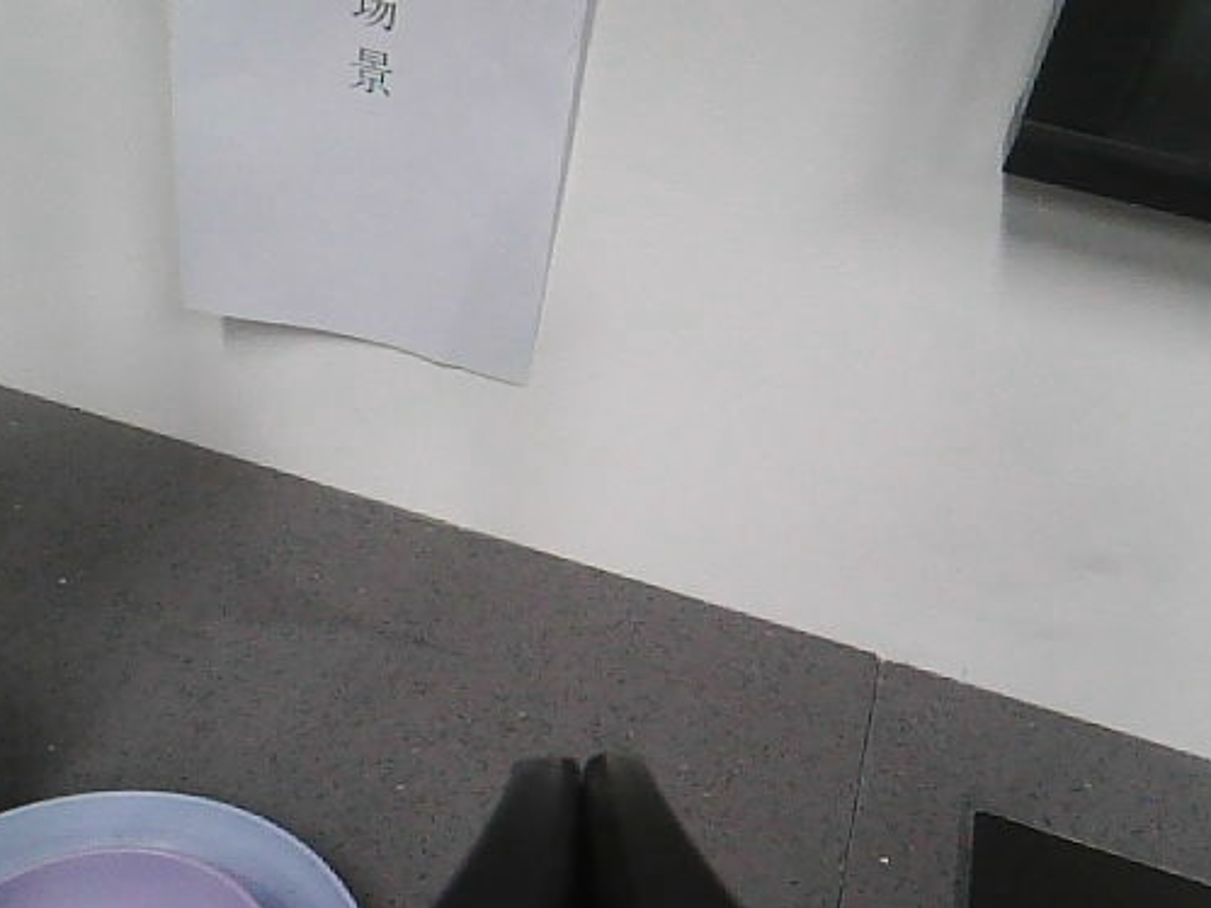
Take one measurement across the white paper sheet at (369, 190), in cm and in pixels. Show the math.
True size ≈ 21.4 cm
Opposite edges: (178, 190), (559, 190)
Apparent size = 559 - 178 = 381 px
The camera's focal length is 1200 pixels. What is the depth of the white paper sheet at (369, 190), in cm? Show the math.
Distance from the camera = focal length * true size / apparent size = 1200 * 21.4 / 381 = 67.4 cm
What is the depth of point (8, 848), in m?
0.513
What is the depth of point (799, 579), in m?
0.722
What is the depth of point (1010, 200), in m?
0.566
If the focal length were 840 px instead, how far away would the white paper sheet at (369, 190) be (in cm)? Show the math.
Distance from the camera = focal length * true size / apparent size = 840 * 21.4 / 381 = 47.2 cm
